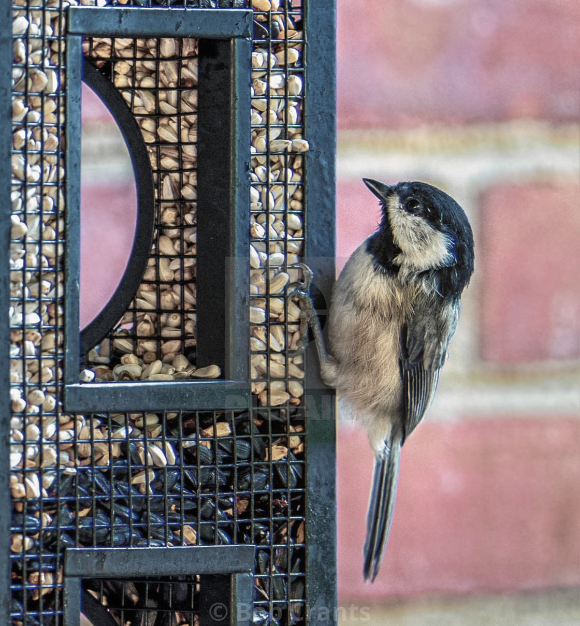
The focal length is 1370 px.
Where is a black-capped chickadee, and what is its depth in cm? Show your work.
Position in the image: (395, 329)
Edges: (367, 579), (417, 185)
Apparent size = √((417 - 367)² + (579 - 185)²) = 397 px
Physical size ≈ 11.7 cm
Distance = focal length × physical size / apparent size = 1370 × 11.7 / 397 = 40.4 cm
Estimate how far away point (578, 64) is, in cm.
53.7
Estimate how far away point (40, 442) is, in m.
0.372
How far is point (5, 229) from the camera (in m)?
0.368
